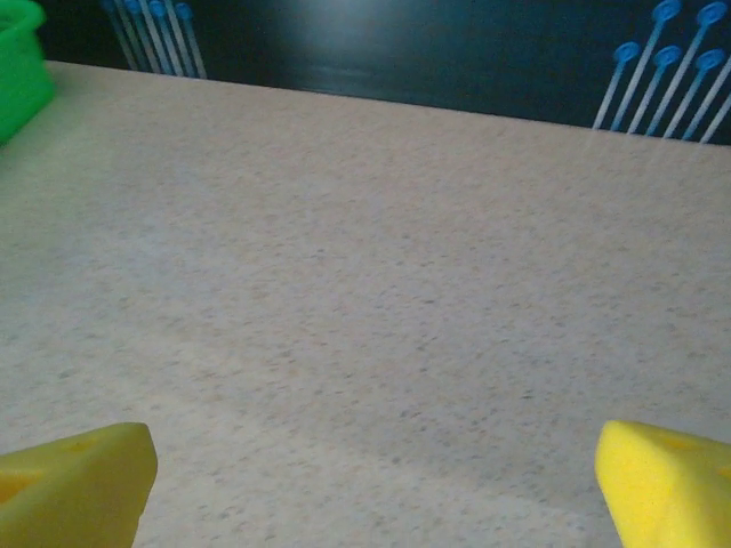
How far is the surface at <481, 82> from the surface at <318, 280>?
30.4 centimetres
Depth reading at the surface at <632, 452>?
8.2 centimetres
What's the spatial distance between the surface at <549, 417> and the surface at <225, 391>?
22.5 centimetres
